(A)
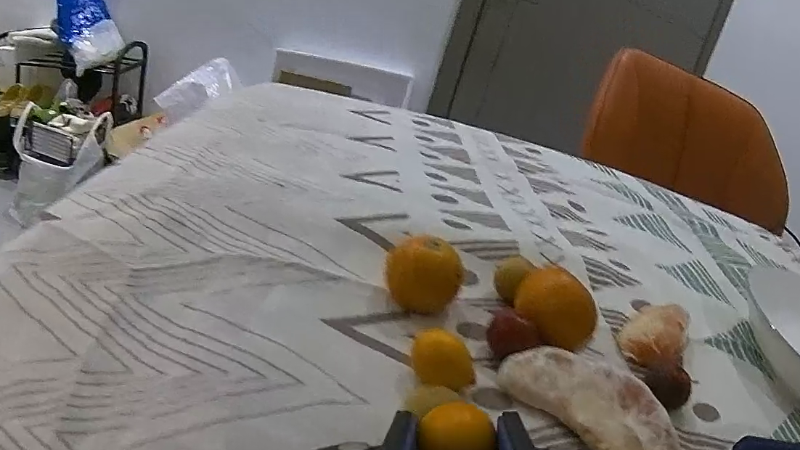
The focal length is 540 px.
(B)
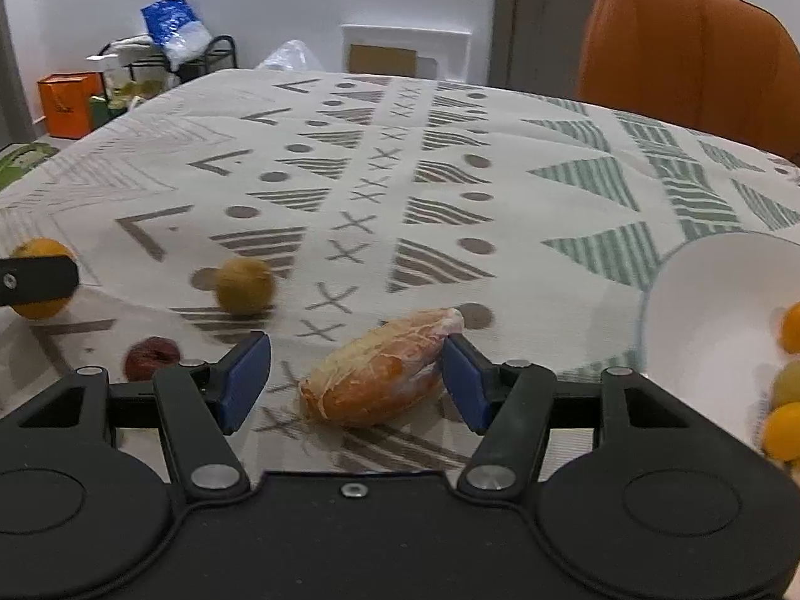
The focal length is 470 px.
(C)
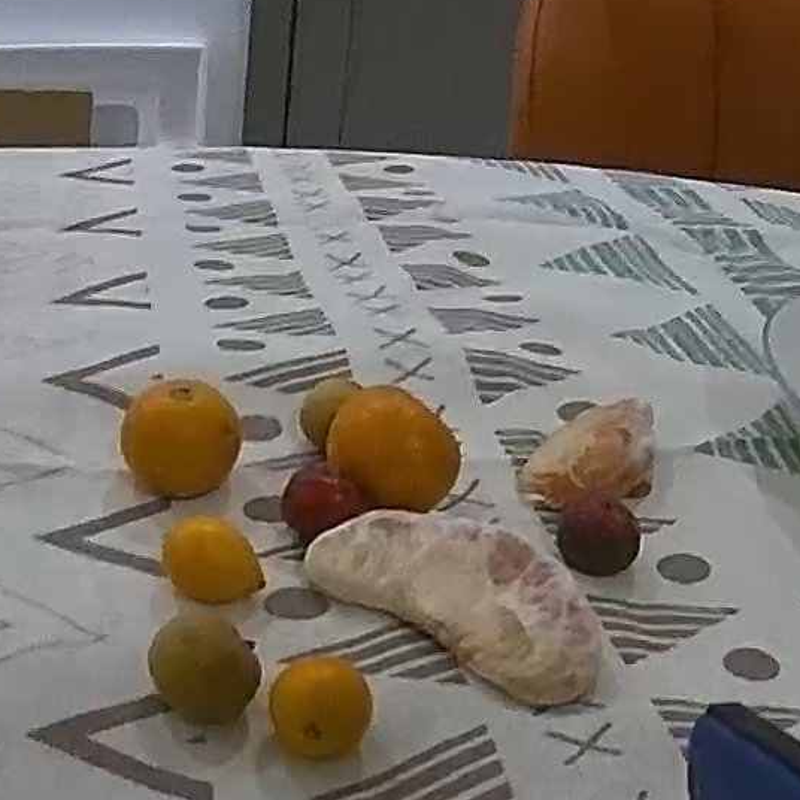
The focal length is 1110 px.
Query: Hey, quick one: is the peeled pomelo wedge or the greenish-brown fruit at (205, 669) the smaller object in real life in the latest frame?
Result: greenish-brown fruit
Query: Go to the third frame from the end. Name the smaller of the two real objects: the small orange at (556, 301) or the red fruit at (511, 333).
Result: red fruit
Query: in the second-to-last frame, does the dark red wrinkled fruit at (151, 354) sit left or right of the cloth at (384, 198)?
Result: left
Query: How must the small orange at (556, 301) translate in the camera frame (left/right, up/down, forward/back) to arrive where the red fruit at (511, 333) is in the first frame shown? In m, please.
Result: 0.022 to the left / 0.015 down / 0.009 back
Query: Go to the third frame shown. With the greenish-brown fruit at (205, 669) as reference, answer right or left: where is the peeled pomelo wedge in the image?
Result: right
